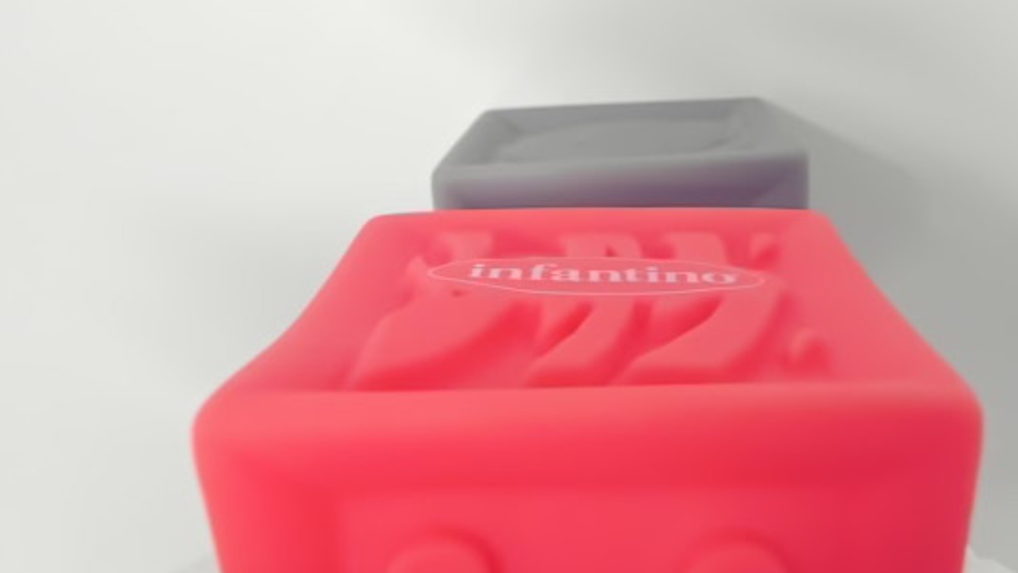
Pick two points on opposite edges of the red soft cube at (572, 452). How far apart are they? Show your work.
Physical size: about 5.7 cm
Edge pixels: (195, 452), (978, 452)
Size in the image = 978 - 195 = 783 px
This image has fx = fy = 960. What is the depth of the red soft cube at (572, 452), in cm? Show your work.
Depth = focal length * physical size / size in the image = 960 * 5.7 / 783 = 7.0 cm
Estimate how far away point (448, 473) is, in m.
0.069
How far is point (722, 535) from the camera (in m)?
0.072
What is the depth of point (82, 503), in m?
0.208
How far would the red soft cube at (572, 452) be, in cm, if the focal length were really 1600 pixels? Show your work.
Depth = focal length * physical size / size in the image = 1600 * 5.7 / 783 = 11.6 cm
